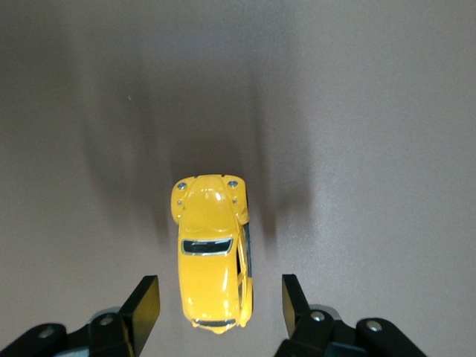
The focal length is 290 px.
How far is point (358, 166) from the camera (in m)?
0.179
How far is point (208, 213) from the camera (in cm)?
15.0
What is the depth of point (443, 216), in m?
0.177
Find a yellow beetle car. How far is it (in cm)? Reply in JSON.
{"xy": [212, 249], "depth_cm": 14.6}
